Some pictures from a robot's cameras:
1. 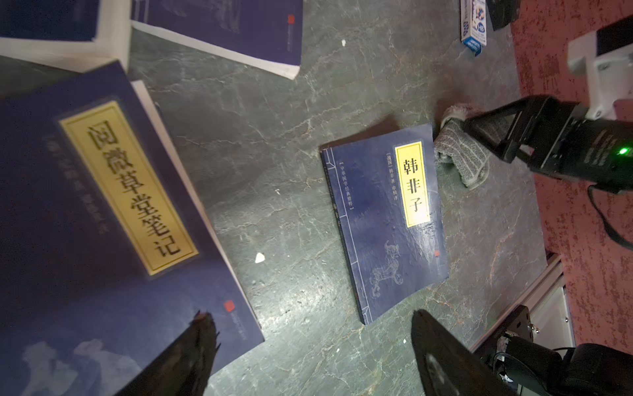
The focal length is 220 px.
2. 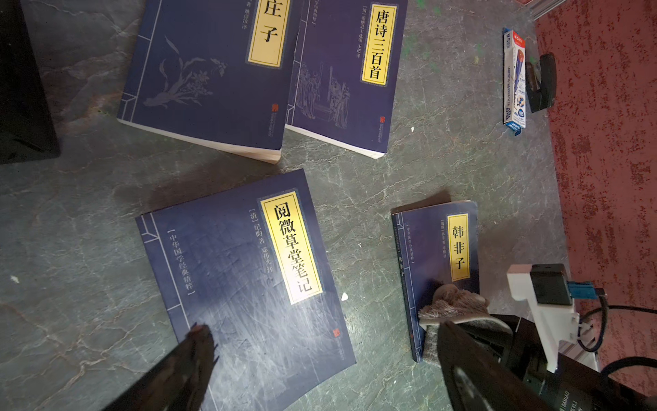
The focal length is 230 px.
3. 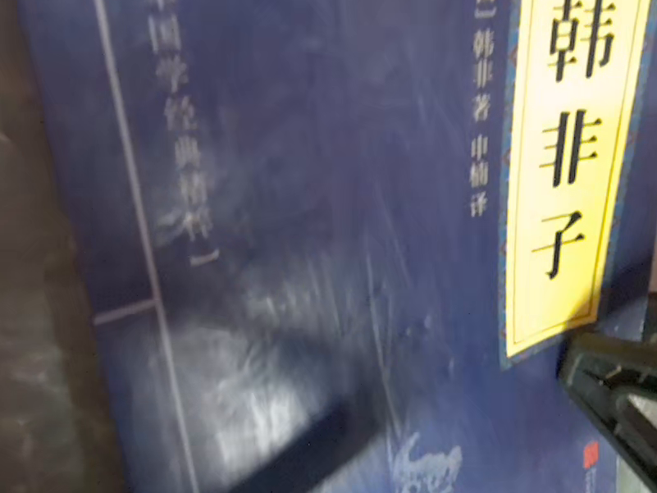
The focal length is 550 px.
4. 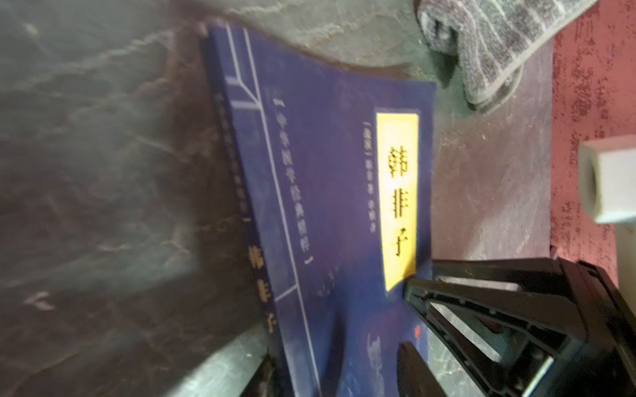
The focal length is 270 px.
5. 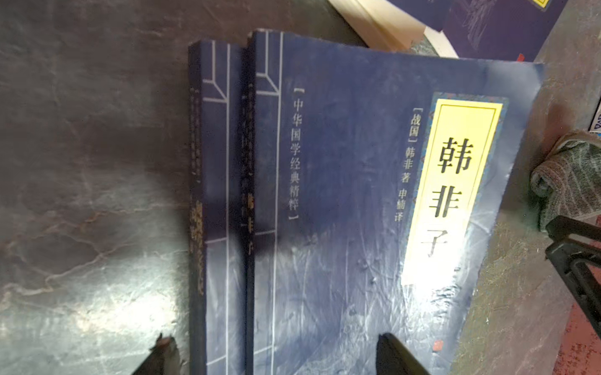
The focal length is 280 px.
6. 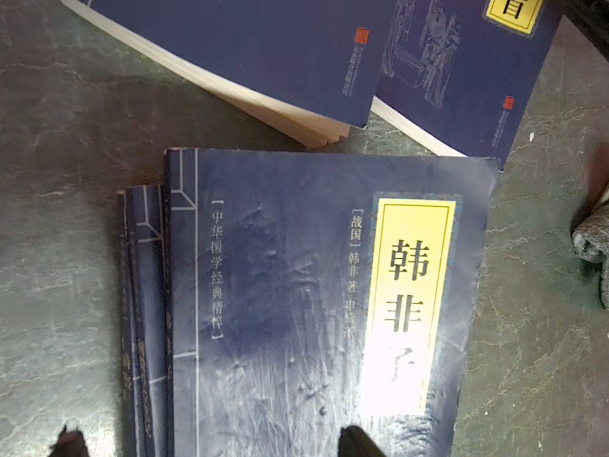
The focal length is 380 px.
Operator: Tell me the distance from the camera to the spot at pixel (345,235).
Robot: Close to 6.4 inches.
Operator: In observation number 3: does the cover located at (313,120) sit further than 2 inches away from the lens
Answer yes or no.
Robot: Yes.
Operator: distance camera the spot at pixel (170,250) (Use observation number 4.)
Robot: Depth: 3.7 inches.
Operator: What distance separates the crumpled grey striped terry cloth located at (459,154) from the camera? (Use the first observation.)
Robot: Estimated at 11.8 inches.
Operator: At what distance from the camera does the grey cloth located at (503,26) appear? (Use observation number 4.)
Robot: Close to 6.5 inches.
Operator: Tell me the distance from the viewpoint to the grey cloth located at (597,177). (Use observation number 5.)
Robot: That's 13.9 inches.
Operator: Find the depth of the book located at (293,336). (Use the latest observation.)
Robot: Somewhere near 6.2 inches.
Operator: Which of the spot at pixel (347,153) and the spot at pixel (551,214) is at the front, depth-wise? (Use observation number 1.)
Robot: Closer: the spot at pixel (347,153)
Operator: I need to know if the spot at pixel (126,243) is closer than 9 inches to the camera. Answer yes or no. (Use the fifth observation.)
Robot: Yes.
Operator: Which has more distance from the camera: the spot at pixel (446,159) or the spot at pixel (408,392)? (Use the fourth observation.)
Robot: The spot at pixel (446,159) is further away.
